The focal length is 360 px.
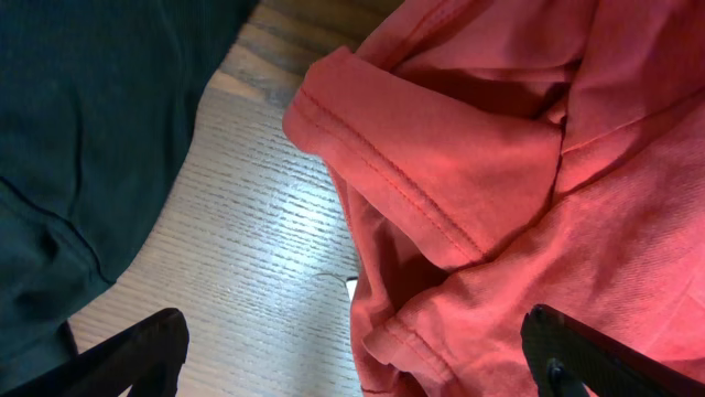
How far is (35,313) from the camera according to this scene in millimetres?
184

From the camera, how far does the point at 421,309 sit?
0.478 feet

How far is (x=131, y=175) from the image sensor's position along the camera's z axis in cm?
16.3

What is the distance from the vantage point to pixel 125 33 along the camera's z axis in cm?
13.7

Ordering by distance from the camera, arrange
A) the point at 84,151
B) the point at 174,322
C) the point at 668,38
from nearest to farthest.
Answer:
the point at 174,322 < the point at 668,38 < the point at 84,151

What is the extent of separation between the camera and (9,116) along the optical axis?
0.147 meters

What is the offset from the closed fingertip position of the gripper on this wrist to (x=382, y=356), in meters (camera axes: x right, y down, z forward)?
(0.013, 0.034, 0.057)

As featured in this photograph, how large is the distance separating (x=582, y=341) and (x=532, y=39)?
0.370 ft

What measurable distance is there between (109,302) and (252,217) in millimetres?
104

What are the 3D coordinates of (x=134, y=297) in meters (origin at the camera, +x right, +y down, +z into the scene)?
(-0.123, 0.055, 0.198)

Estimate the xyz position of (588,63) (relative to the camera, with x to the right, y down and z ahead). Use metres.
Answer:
(0.089, -0.052, 0.135)

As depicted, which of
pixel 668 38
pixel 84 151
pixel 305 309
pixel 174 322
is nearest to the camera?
pixel 174 322

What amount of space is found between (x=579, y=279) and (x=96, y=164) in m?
0.216

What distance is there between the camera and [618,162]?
13.9 centimetres

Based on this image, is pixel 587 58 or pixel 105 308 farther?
pixel 105 308

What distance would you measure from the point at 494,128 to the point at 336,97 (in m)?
0.059

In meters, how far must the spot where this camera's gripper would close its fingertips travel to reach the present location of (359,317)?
0.064

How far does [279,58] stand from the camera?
148 mm

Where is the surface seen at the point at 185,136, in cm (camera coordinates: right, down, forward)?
(-7.6, -2.8, 15.8)

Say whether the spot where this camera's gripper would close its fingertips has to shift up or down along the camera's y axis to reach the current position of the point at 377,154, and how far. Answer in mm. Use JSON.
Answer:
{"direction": "up", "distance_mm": 49}

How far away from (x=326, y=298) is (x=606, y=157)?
0.143m

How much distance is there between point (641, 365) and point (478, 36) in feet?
0.381

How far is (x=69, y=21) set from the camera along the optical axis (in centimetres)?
13.5

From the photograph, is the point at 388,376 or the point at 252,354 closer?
the point at 388,376

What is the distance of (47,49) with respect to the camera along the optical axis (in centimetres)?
13.9

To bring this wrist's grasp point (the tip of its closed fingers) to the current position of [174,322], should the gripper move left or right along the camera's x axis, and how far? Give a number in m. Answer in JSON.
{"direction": "left", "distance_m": 0.045}
